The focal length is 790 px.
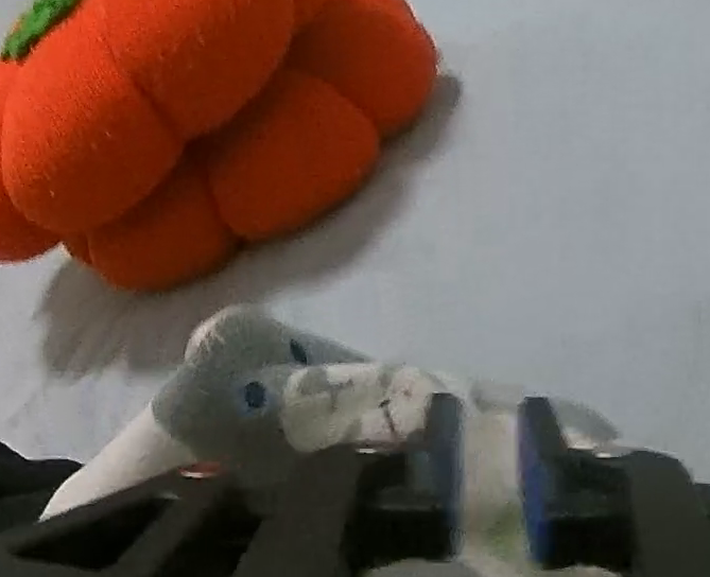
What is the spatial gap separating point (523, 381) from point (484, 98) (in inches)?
12.37

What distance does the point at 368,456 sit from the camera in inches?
4.08

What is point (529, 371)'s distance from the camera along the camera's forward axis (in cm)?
36.3

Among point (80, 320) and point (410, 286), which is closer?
point (410, 286)

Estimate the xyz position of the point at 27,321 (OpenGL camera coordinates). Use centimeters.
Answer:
(-31.5, -3.6, -70.9)

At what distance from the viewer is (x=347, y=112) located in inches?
22.15

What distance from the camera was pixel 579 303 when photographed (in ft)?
1.247

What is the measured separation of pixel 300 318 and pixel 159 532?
1.342ft

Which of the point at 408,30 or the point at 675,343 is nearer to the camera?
the point at 675,343

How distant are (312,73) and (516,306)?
266mm

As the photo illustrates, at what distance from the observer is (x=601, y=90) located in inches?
20.74

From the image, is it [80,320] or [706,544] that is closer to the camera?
[706,544]

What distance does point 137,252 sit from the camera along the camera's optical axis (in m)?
0.573

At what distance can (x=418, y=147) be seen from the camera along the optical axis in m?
0.593

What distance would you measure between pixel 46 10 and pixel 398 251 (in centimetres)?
32.2

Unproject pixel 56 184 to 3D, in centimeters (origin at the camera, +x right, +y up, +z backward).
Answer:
(-19.4, 6.3, -48.2)

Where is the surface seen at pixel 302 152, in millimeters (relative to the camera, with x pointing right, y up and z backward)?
(-38, 95, -549)

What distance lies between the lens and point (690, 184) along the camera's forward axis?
0.404 meters

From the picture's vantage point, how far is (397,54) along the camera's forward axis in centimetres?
59.1

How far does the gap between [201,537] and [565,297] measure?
329 millimetres

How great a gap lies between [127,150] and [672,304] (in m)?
0.335

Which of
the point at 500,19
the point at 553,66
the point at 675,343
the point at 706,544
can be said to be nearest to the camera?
the point at 706,544

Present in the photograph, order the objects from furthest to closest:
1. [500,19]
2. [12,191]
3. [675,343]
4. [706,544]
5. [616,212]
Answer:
1. [500,19]
2. [12,191]
3. [616,212]
4. [675,343]
5. [706,544]
